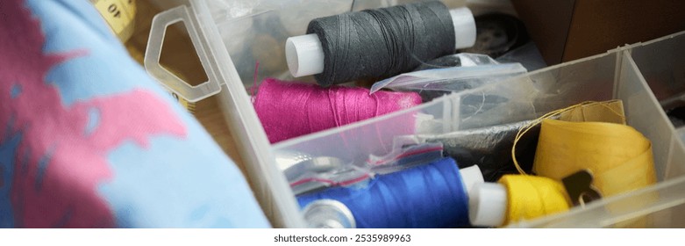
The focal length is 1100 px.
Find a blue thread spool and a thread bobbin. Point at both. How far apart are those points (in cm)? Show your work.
Blue thread spool: at (408, 198), depth ≈ 32.5 cm
Thread bobbin: at (315, 53), depth ≈ 35.5 cm
Offset in the image plane ≈ 5.3 cm
Depth offset = 35.5 − 32.5 = 3.0 cm
Total distance = √(offset in the image plane² + depth offset²) = √(5.3² + 3.0²) = 6.1 cm
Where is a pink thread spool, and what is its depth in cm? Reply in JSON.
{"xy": [324, 106], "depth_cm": 35.4}
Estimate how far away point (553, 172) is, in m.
0.336
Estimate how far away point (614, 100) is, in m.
0.347
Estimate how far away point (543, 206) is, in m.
0.322
